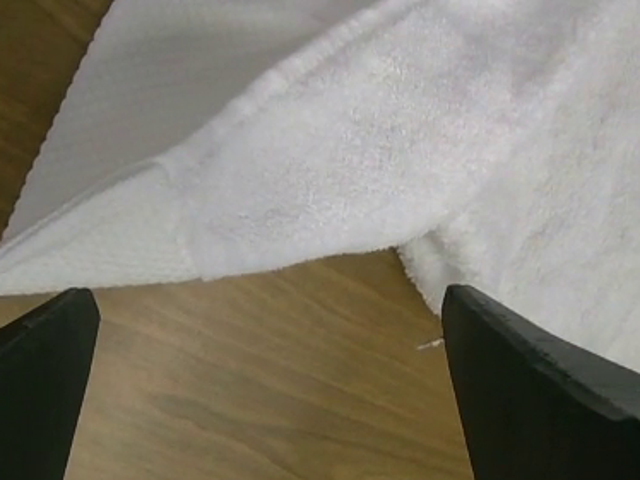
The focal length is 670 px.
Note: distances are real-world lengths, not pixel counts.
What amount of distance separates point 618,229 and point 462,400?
23.2 cm

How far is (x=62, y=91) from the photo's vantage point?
0.766 feet

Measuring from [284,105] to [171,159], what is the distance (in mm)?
46

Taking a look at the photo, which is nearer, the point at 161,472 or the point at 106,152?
the point at 106,152

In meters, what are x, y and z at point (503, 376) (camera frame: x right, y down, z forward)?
(0.030, 0.022, 0.114)

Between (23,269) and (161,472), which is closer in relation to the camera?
(23,269)

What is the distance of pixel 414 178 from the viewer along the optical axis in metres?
0.252

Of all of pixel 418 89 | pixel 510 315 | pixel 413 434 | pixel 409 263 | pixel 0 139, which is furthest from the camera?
pixel 413 434

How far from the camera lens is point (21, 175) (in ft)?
0.763

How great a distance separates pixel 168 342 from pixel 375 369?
0.107 meters

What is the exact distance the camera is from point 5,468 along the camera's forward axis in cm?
9.8

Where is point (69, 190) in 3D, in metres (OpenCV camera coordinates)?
(-0.091, -0.018, 0.237)

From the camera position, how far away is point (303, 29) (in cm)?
23.6

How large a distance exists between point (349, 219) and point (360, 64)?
5.6cm

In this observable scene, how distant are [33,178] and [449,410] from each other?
0.784 feet

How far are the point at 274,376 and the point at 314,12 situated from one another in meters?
0.157

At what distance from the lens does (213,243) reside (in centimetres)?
22.0

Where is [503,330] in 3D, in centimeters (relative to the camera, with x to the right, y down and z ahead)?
(3.1, 1.5, 11.5)

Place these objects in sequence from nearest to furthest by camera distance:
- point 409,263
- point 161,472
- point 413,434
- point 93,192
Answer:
point 93,192 < point 161,472 < point 409,263 < point 413,434

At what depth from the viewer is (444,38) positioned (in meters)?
0.261

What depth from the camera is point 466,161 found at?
0.260 m

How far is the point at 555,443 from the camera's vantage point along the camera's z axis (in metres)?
0.095

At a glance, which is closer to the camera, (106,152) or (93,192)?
(93,192)
